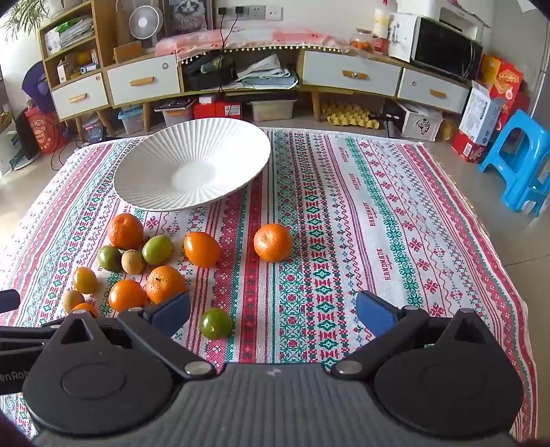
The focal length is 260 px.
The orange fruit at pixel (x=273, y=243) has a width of 37 mm.
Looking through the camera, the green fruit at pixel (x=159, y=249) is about 236 mm away.
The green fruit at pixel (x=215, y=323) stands 21 mm high.
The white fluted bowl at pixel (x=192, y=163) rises 42 mm from the table.
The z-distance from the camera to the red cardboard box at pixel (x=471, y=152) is 1018 mm.
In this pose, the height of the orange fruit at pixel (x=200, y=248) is 31 mm.
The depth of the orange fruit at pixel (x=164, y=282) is 200 mm.
